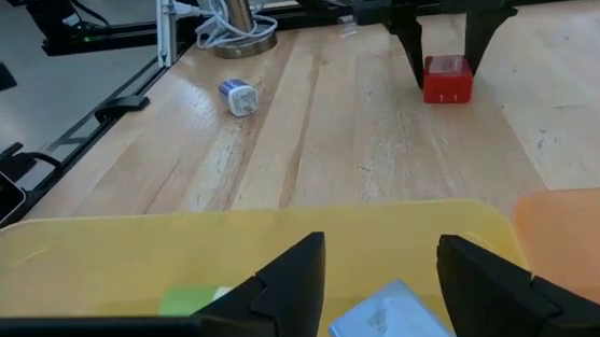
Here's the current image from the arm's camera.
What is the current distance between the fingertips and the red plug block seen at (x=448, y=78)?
270 mm in a straight line.
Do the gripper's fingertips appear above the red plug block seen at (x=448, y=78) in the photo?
No.
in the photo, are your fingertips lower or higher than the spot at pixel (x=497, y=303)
In the photo, the fingertips appear higher than the spot at pixel (x=497, y=303).
